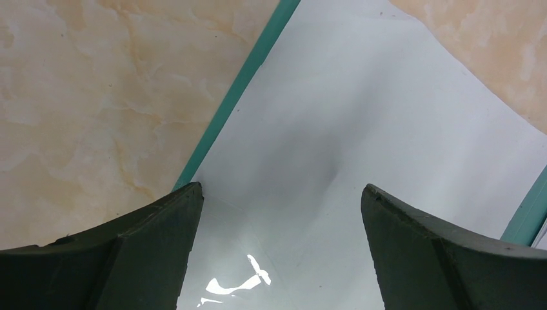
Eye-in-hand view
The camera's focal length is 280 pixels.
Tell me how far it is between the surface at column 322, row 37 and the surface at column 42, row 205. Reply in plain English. Just about 17.0 centimeters.
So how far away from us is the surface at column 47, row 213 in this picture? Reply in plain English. 13.6 centimeters.
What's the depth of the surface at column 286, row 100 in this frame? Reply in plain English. 16.0 centimeters or so.
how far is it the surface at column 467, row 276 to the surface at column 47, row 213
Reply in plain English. Around 17.4 centimeters.
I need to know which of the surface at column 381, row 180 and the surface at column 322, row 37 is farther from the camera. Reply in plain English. The surface at column 381, row 180 is further away.
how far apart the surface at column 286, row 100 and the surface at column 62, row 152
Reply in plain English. roughly 11.7 centimeters
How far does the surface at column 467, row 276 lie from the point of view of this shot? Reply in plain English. It's 6.4 centimeters away.
